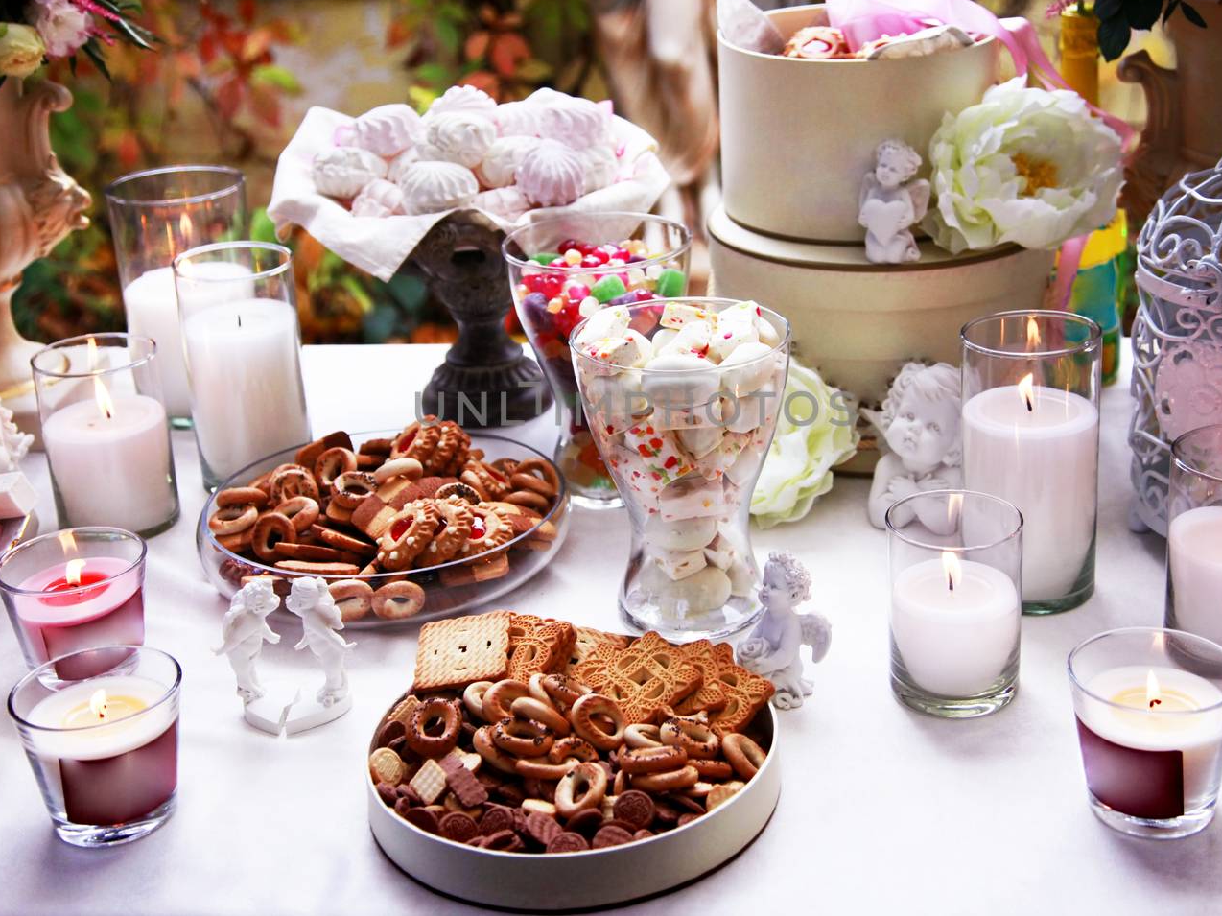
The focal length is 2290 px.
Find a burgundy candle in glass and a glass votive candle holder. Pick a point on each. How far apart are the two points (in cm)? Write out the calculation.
Burgundy candle in glass: at (103, 741), depth ~ 111.4 cm
Glass votive candle holder: at (1036, 442), depth ~ 127.0 cm
Gap in the image plane ~ 50.2 cm
Depth gap = 127.0 - 111.4 = 15.6 cm
Straight-line distance = sqrt(gap in the image plane**2 + depth gap**2) = sqrt(50.2**2 + 15.6**2) = 52.6 cm
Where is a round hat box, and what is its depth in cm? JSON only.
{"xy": [829, 125], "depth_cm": 140.5}
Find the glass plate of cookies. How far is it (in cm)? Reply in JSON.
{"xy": [388, 522], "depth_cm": 131.0}
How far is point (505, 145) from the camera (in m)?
1.472
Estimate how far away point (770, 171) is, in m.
1.435
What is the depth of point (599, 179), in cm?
148.0
